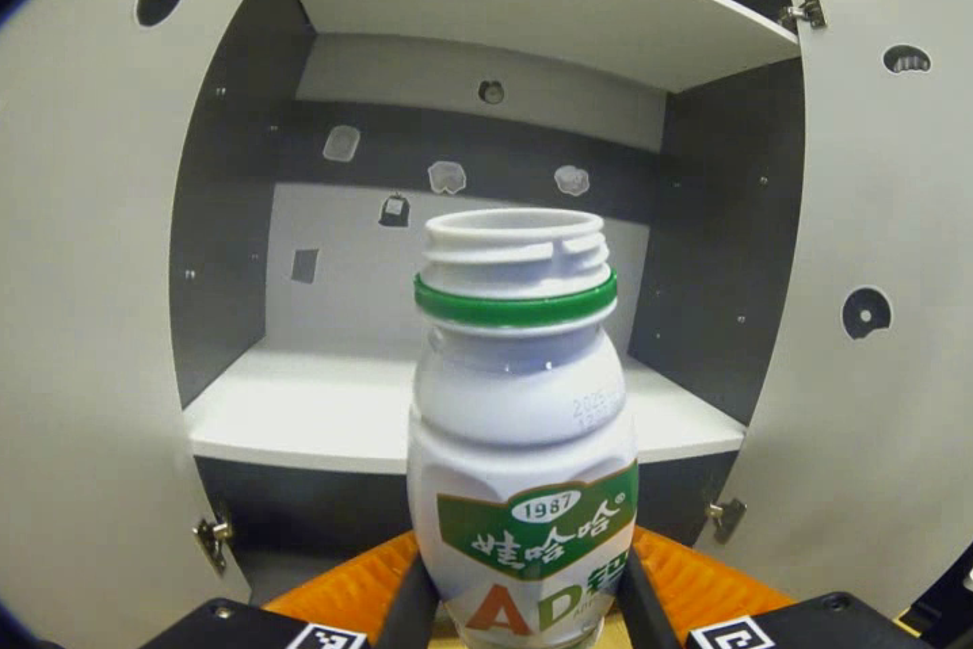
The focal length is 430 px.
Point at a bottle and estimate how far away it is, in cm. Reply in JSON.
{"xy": [521, 423], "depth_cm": 6.8}
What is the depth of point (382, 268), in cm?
49.1
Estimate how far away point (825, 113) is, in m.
0.263
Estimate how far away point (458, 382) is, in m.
0.071
